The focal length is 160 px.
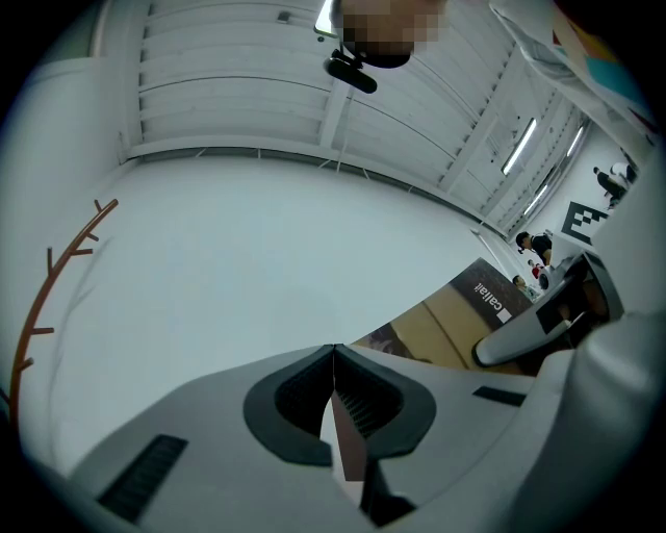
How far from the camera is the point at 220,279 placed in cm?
45.1

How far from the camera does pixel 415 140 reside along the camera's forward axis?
137.0 centimetres

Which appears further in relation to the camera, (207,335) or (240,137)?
(240,137)

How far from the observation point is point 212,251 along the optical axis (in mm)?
503

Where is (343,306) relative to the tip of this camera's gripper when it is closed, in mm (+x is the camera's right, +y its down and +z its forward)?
(30, 87, 431)

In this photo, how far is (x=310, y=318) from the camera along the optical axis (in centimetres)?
47.7

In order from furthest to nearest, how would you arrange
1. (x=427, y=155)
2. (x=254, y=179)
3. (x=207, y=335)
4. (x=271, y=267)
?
(x=427, y=155) > (x=254, y=179) > (x=271, y=267) > (x=207, y=335)

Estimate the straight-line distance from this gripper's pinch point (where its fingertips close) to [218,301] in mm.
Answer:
466

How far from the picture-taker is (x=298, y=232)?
2.321 ft

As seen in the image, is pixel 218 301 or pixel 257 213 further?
pixel 257 213

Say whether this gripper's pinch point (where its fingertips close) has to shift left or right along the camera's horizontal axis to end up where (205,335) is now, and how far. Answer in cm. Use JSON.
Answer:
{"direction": "left", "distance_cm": 35.4}

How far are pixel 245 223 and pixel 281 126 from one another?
1124 mm

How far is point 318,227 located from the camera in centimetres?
77.8

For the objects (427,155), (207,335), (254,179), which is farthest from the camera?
(427,155)

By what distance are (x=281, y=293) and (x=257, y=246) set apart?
0.23 metres

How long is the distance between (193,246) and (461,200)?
3.33 metres

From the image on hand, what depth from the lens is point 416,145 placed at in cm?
142.1

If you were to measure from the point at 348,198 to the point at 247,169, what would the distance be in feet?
2.61

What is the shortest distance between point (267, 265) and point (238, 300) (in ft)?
0.54

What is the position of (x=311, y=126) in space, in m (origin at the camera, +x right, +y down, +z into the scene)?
(-0.193, -1.272, 1.133)

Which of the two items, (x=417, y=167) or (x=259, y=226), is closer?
(x=259, y=226)

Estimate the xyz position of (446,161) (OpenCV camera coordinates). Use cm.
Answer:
(155.6, -143.8, 162.7)

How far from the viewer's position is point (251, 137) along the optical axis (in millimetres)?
966

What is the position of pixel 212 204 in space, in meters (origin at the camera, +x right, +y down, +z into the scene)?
(-0.611, -0.317, 0.653)

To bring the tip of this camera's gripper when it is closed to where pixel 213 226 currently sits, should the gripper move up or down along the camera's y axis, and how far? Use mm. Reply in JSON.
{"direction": "up", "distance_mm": 229}

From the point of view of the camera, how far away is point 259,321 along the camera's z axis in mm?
419

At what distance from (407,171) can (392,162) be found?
25.7 centimetres
